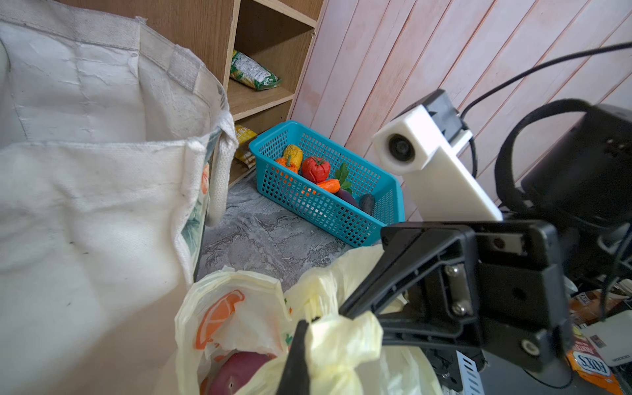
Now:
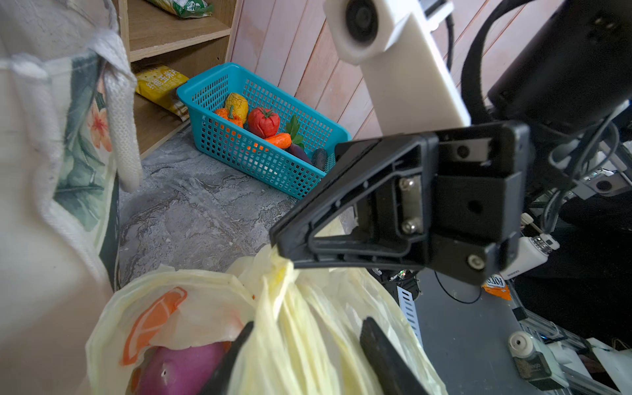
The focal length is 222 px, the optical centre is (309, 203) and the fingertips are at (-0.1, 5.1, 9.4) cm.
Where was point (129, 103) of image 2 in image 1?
[230, 160]
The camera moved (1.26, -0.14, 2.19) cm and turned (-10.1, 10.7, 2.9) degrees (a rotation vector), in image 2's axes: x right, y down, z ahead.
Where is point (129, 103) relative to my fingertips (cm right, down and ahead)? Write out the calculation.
In image 1: (230, 160)
Lens distortion: small
With the camera's turn undone = (230, 160) rotated by (10.1, -10.7, -2.9) degrees = (170, 117)
Parallax in x = 170 - 129 = 41 px
Pixels from centre = 170 - 309 = -139 px
Depth = (focal length * move right - pixels from centre * move ahead) / parallax = (222 * 1.26 - (-139) * 2.19) / 41 = (279.72 - (-304.41)) / 41 = 584.13 / 41 = 14.2 cm
Right of the camera ≈ -11.5 cm
Down from the camera ≈ -6.0 cm
From the fingertips = (right, down, depth) - fingertips = (-11.5, -6.0, 14.2) - (-0.1, 5.1, 9.4) = (-11.4, -11.1, 4.8) cm
If I closed now, would that point be between the fingertips? no
